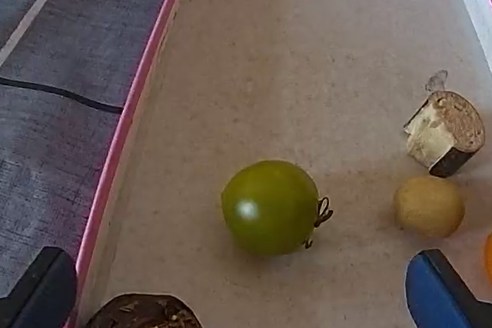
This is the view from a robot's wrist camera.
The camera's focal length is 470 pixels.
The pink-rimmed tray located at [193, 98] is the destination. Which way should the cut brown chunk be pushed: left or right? left
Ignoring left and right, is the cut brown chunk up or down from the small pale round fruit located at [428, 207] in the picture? up
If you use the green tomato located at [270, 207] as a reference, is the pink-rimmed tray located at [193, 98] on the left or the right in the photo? left
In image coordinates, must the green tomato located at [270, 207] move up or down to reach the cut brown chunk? up
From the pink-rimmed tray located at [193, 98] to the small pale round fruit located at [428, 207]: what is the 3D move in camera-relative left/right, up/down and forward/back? right by 9.1 cm / down by 4.2 cm / back by 5.1 cm
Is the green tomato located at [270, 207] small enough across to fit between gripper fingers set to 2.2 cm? no
